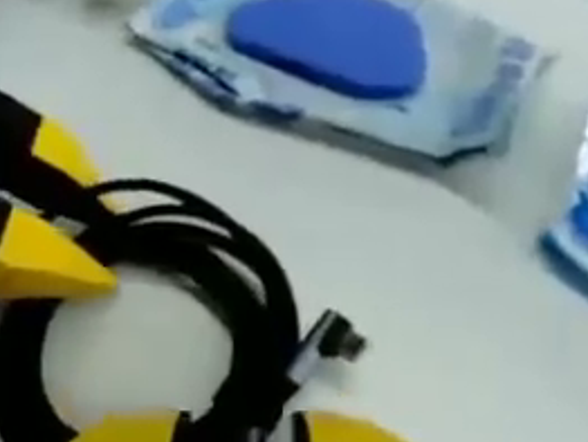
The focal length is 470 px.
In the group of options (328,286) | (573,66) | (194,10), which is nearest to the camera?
(328,286)

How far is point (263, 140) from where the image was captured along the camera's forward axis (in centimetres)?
20.0

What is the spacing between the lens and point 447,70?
206 millimetres

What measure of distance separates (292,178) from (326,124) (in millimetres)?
27

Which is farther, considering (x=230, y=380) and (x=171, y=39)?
(x=171, y=39)

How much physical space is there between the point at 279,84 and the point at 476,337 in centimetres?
13.8

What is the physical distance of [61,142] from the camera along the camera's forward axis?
154mm

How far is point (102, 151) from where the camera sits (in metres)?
0.204

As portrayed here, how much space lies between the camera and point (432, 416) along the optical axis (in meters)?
0.130

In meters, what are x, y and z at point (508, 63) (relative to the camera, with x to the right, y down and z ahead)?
(0.101, -0.070, 0.196)

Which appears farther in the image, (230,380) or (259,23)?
(259,23)

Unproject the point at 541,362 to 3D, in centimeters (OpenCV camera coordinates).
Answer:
(8.2, 4.6, 13.5)

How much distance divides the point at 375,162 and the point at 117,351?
0.120 metres

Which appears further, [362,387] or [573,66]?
[573,66]

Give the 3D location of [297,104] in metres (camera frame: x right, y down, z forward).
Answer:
(0.002, -0.050, 0.200)

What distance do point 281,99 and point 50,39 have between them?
18.8cm

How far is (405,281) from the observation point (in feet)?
0.515

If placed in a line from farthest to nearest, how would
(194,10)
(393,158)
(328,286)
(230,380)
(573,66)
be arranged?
(194,10) → (573,66) → (393,158) → (328,286) → (230,380)

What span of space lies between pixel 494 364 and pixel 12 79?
0.299 meters

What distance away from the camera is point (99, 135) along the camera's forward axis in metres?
0.211

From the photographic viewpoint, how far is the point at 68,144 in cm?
15.6

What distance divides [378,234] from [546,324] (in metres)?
0.069

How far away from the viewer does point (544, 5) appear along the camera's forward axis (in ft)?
0.844
